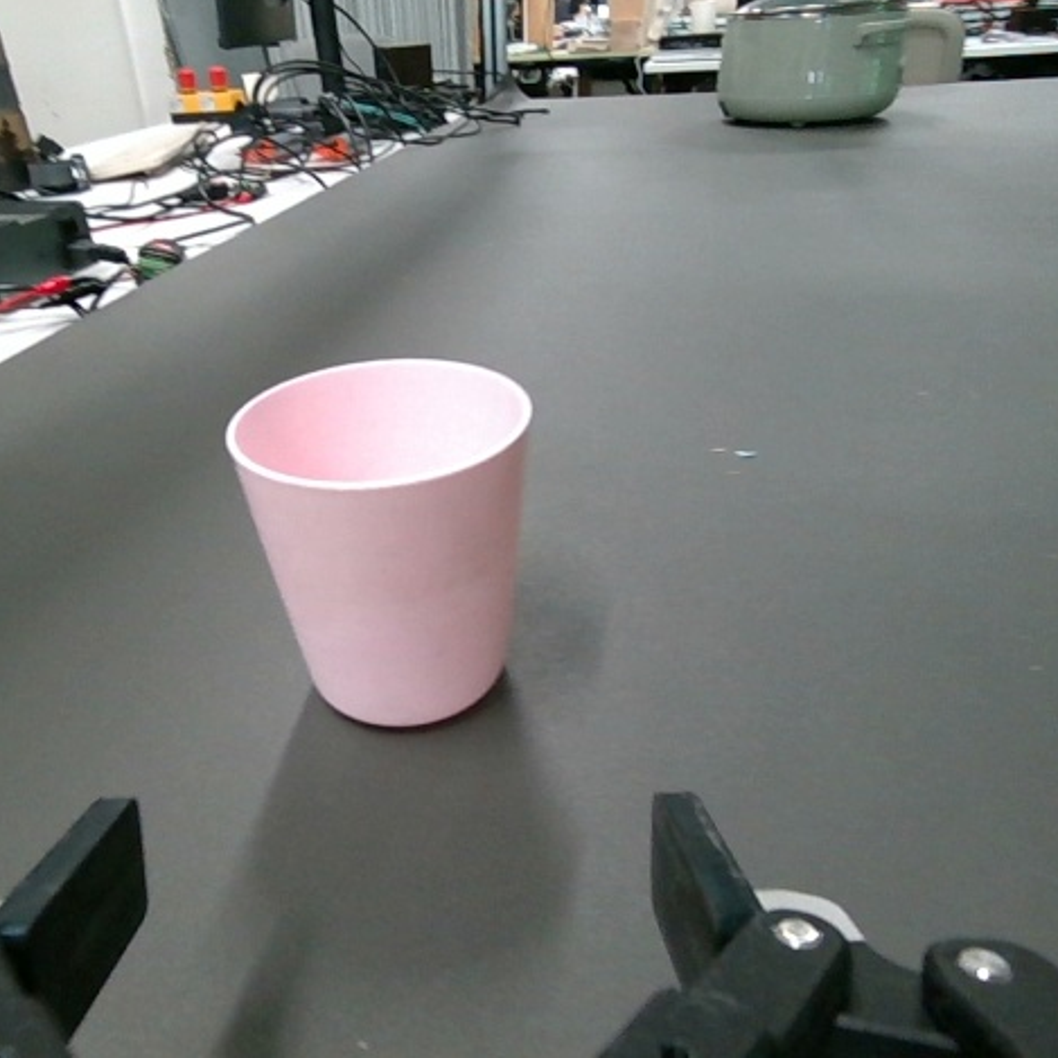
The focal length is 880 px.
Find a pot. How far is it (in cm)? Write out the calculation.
Position in the image: (815, 48)
Endpoints: (723, 44), (901, 60)
Size in the image = √((901 - 723)² + (60 - 44)²) = 179 px
Actual size ≈ 23.2 cm
Distance = focal length · actual size / size in the image = 880 · 23.2 / 179 = 114.1 cm
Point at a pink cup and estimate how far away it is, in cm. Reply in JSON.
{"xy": [389, 585], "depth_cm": 20.5}
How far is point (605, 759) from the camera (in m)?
0.226
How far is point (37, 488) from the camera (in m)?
0.381
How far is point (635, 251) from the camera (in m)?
0.671
